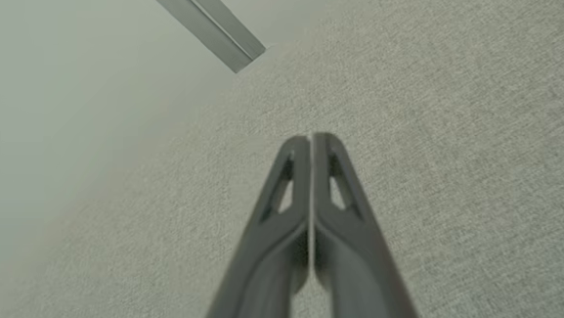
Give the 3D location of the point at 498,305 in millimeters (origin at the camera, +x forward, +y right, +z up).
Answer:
(178, 78, -53)

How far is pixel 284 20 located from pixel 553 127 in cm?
63.9

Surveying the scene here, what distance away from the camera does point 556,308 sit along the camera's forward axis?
16.5 centimetres

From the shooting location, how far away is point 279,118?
0.353 metres

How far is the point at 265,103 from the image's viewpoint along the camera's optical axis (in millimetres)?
381

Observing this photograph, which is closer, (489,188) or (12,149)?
(489,188)

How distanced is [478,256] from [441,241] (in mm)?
18

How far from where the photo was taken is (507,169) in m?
0.203

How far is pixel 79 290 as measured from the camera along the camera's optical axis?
404 mm

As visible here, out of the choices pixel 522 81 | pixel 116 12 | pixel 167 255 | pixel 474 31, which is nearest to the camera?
pixel 522 81

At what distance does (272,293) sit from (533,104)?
18.6 cm

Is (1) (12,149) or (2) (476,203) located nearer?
(2) (476,203)

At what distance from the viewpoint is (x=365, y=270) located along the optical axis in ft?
0.239

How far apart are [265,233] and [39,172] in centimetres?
100.3

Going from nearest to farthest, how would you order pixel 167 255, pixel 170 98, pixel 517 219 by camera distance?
pixel 517 219
pixel 167 255
pixel 170 98

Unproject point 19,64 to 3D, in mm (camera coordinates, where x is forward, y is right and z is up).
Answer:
(812, -448, 162)

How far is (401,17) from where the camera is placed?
0.326 m

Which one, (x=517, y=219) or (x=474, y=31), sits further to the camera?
(x=474, y=31)

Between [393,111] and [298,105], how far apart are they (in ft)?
0.293

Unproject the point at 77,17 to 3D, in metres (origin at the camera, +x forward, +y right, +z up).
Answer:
(0.769, -0.333, 0.231)

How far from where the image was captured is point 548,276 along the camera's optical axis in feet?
0.562

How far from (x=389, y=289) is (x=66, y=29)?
2.737ft

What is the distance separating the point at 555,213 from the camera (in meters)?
0.181
